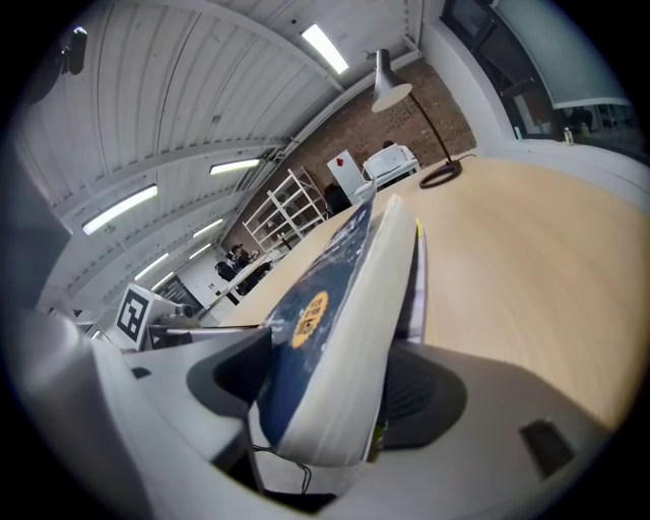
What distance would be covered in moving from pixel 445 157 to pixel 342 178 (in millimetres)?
2288

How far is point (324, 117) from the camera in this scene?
8.823 feet

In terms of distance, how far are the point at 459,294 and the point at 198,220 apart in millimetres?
6121

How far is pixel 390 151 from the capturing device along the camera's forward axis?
1.445 meters

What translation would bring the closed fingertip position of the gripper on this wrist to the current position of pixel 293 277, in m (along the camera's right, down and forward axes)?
(-0.085, 0.006, 0.346)

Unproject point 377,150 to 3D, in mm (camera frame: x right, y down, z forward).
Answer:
(1205, -2415, 2913)

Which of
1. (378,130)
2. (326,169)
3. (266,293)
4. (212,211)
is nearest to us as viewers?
(266,293)

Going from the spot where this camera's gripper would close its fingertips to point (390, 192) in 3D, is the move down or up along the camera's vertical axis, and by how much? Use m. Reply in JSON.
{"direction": "up", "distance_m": 0.358}

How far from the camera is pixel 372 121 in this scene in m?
2.561

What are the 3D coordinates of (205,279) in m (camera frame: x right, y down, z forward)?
(-4.835, 0.885, 5.329)

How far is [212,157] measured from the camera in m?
2.266

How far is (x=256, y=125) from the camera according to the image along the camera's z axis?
7.368 feet

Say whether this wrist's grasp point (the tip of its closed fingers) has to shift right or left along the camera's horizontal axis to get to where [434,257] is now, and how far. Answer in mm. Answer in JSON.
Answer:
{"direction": "right", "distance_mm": 151}

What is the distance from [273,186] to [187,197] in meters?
2.582

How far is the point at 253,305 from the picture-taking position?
0.461 metres

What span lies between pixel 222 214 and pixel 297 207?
3230mm

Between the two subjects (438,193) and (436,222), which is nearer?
(436,222)

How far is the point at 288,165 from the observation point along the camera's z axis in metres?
3.943

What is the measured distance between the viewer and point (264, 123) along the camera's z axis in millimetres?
2338

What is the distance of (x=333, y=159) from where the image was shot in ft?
9.423

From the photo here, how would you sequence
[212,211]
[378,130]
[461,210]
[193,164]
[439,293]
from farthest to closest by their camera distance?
[212,211] → [378,130] → [193,164] → [461,210] → [439,293]

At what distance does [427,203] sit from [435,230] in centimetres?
14.5

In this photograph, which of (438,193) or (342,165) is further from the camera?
(342,165)

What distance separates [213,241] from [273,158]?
14.426 ft

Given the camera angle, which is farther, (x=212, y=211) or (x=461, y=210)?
(x=212, y=211)

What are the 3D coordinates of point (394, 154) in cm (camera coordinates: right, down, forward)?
(81.2, -118.5, 146.2)

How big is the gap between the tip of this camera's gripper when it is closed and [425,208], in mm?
347
